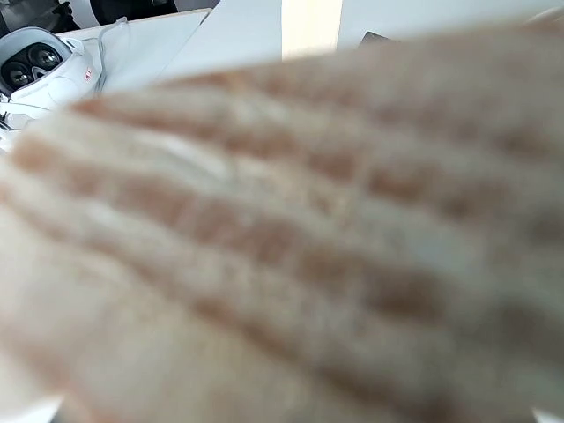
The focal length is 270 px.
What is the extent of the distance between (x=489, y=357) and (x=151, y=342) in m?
0.175

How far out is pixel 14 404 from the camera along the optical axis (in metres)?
0.130

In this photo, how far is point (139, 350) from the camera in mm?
143

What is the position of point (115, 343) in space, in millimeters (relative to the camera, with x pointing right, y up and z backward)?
(-95, -61, -147)

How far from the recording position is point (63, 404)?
4.97 inches

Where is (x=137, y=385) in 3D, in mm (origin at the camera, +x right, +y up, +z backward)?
(-74, -75, -131)

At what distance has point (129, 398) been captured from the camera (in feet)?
0.417

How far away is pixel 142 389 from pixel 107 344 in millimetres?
37

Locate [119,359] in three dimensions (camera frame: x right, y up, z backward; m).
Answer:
(-0.089, -0.067, -0.140)

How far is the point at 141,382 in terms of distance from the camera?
0.132 metres

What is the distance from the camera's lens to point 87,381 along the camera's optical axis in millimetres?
134

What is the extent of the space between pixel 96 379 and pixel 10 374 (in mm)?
54

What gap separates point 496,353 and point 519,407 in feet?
0.077

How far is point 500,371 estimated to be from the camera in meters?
0.128

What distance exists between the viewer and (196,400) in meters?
0.126

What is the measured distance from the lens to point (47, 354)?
0.482 ft
